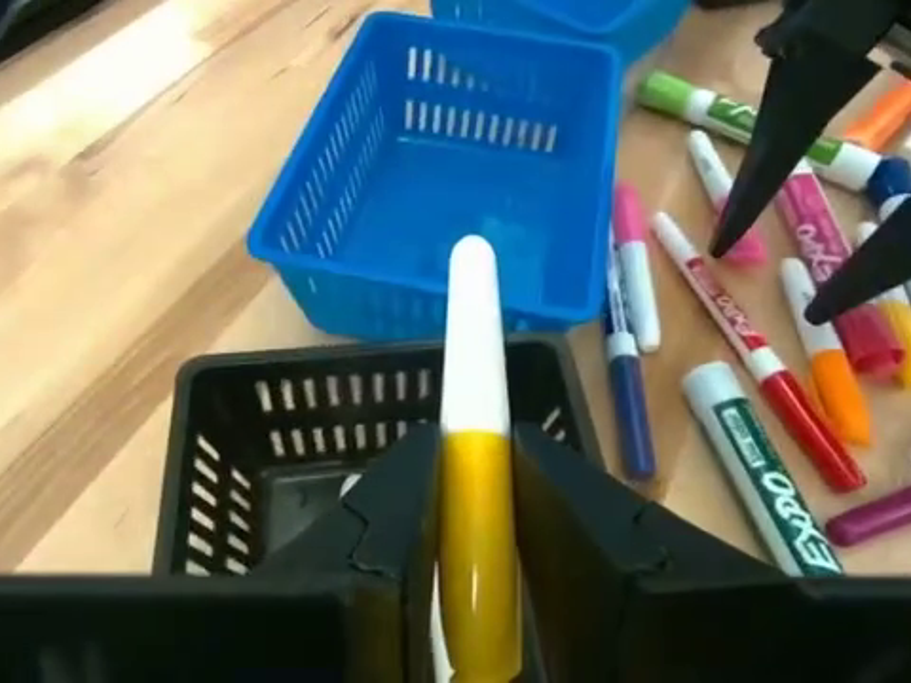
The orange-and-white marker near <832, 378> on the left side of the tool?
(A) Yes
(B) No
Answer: (B) No
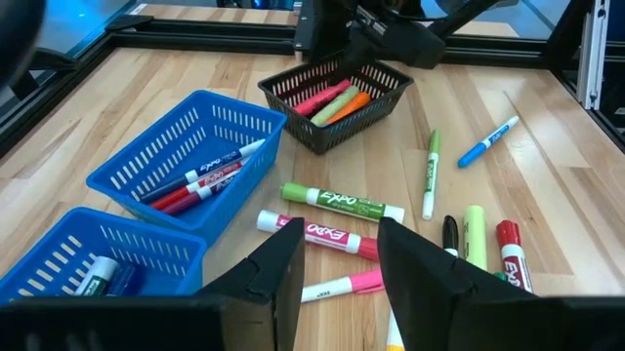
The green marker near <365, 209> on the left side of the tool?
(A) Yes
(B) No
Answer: (B) No
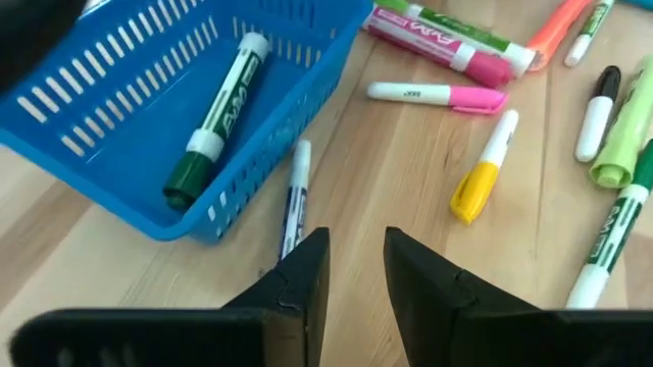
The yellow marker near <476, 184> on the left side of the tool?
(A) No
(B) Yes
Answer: (A) No
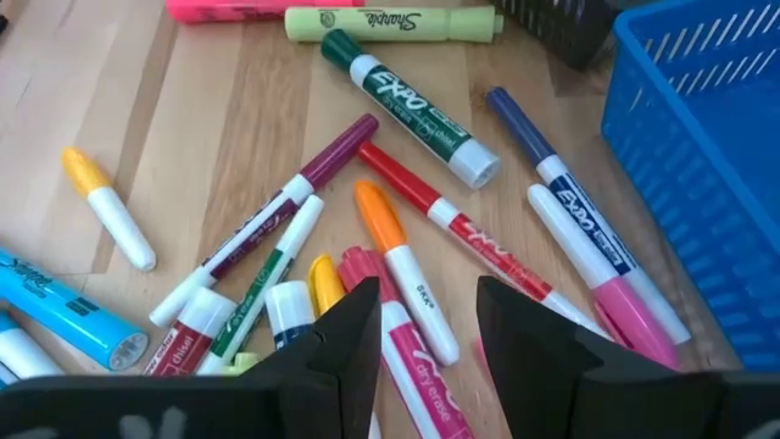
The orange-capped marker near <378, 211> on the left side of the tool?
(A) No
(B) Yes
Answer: (B) Yes
